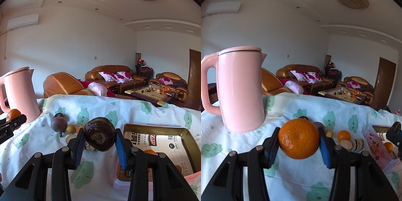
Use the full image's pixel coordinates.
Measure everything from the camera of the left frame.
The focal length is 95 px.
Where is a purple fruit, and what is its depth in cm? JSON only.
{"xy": [59, 124], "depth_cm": 24.6}
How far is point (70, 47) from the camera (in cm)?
206.4
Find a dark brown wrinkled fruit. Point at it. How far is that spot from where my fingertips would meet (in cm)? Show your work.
Where the fingertips would meet: at (99, 132), depth ≈ 12.9 cm
Dark brown wrinkled fruit: at (99, 136), depth ≈ 10.1 cm
Ahead = object depth − fingertip depth = 10.1 − 12.9 = -2.8 cm
Right of the fingertips ≈ 0.0 cm
Down from the fingertips ≈ -0.4 cm
Total distance = √(ahead² + right² + down²) = √((-2.8)² + 0.0² + (-0.4)²) = 2.8 cm
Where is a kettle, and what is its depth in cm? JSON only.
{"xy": [20, 96], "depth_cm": 26.4}
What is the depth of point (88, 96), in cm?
35.6
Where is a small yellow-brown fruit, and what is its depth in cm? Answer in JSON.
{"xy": [71, 128], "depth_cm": 25.7}
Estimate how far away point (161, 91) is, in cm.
170.7
